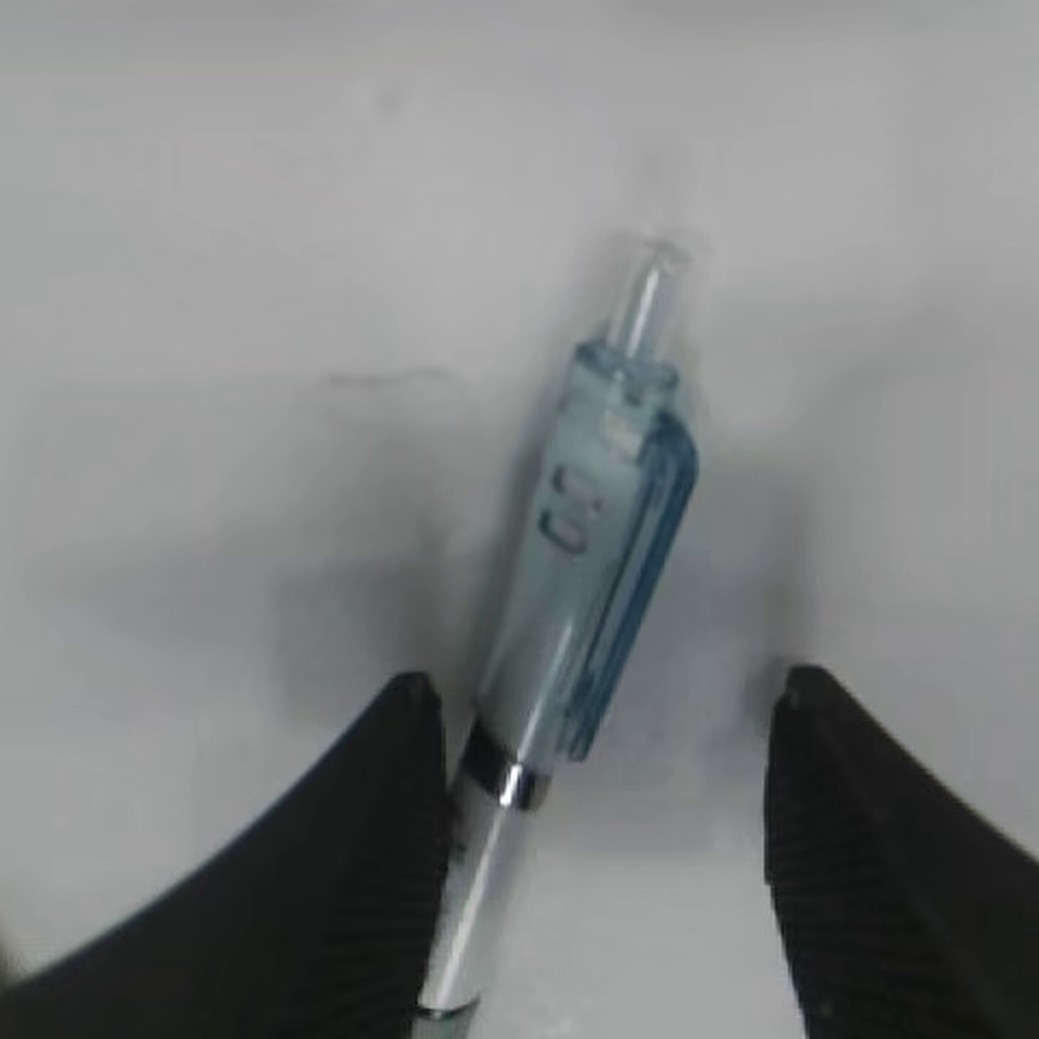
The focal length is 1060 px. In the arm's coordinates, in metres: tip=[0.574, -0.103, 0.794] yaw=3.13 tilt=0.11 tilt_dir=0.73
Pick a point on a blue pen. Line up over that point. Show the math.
Blue pen: pixel (587, 587)
Spot straight below the gripper: (600, 701)
Error right in the image ~ -0.001 m
Error up in the image ~ 0.017 m
Image right, in the arm's axes = (cos(yaw), sin(yaw)) = (cos(3.13), sin(3.13)) = (-1.000, 0.012)
Image up, in the arm's axes = (-sin(yaw), cos(yaw)) = (-0.012, -1.000)
Move = error right * image right + error up * image up = -0.001 * (-1.000, 0.012) + 0.017 * (-0.012, -1.000) = (0.001, -0.017) m
New position = tip + move = (0.574, -0.103) + (0.001, -0.017) = (0.575, -0.120) m
Length of the move = sqrt(0.001**2 + (-0.017)**2) = 0.017 m
Lined up before moving (within 0.02 m)? 0.017 < 0.02, so yes
